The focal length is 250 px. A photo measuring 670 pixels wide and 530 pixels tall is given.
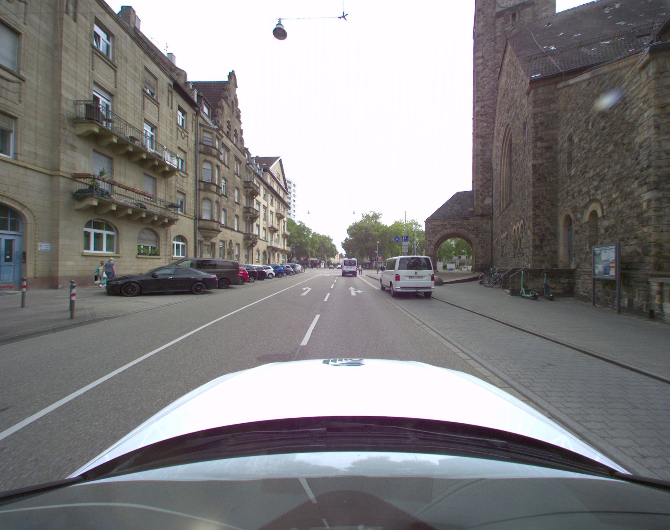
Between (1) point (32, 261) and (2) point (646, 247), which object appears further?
(1) point (32, 261)

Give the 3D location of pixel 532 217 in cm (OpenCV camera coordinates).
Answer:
(999, -234, 1299)

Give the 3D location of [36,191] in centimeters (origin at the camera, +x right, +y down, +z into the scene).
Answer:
(-1363, -319, 1127)

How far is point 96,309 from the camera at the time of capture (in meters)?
8.29

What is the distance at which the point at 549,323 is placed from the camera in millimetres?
6138

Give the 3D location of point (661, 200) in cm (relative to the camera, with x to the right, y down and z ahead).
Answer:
(817, -157, 637)

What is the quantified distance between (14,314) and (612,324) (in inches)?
613

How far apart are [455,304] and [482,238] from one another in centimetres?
2215

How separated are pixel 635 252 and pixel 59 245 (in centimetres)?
2209

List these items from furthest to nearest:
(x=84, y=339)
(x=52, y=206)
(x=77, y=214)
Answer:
(x=77, y=214) → (x=52, y=206) → (x=84, y=339)

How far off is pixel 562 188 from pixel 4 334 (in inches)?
773

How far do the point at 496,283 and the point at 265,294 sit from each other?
44.7 ft

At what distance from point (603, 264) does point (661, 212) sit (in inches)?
79.3

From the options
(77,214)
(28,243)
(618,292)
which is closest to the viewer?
(618,292)

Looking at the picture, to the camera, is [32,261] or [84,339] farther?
[32,261]

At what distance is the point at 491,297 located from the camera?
10672 millimetres

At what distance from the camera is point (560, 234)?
484 inches

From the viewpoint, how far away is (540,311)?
7435 mm

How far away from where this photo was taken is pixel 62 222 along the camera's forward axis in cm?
1199

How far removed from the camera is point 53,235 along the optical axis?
11876mm

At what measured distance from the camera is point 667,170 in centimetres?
636

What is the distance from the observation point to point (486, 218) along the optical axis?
27707 millimetres

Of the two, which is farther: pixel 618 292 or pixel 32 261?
pixel 32 261
